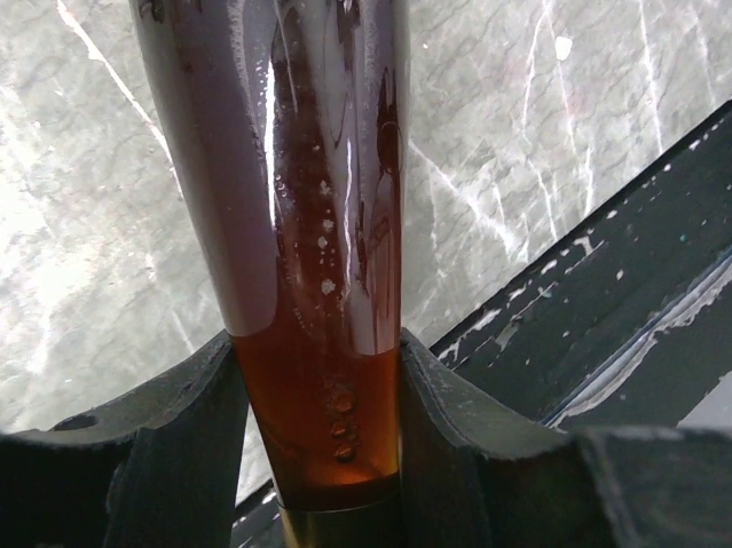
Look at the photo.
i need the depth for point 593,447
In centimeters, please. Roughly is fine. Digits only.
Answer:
4
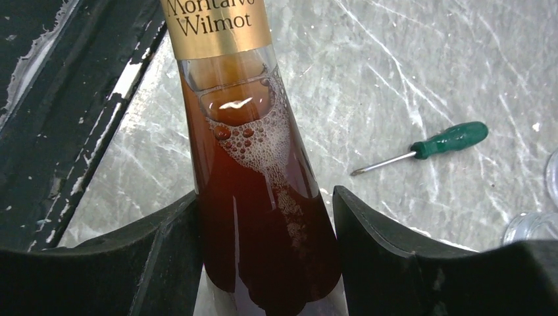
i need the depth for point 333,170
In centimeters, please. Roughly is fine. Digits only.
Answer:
28
